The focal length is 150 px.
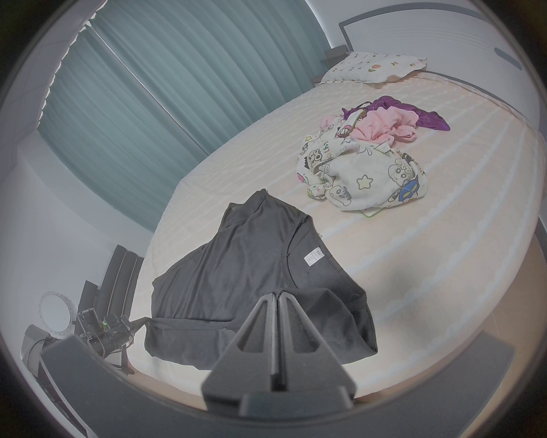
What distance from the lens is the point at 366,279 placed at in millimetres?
182

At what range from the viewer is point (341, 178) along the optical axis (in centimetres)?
22.0

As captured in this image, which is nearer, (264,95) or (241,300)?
(241,300)

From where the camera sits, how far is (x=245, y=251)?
1.044 ft

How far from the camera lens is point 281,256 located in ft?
0.882

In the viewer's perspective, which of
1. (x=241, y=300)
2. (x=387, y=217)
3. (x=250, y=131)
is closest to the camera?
(x=387, y=217)

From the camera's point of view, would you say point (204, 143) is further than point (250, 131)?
Yes

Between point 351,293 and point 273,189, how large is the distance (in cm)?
31.3

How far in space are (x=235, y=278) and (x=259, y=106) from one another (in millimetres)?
1543

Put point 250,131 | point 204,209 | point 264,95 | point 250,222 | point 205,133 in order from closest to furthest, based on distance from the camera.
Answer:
point 250,222 → point 204,209 → point 250,131 → point 264,95 → point 205,133

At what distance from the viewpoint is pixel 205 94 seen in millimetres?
1040

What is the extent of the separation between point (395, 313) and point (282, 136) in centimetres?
67.9

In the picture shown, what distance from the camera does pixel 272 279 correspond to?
253mm

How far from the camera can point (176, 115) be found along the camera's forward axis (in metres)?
1.100

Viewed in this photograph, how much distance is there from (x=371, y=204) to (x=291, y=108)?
0.935m

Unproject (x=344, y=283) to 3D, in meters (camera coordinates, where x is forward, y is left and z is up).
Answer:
(0.193, -0.104, -0.094)

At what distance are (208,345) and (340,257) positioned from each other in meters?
0.289

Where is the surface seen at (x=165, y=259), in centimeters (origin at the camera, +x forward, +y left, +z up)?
(53.2, 45.6, -17.0)

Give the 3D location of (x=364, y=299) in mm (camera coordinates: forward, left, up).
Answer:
(163, -122, -106)

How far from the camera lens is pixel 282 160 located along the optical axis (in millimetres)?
473

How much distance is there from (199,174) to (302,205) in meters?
0.936

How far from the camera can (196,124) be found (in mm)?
1218

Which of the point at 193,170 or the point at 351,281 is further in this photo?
the point at 193,170
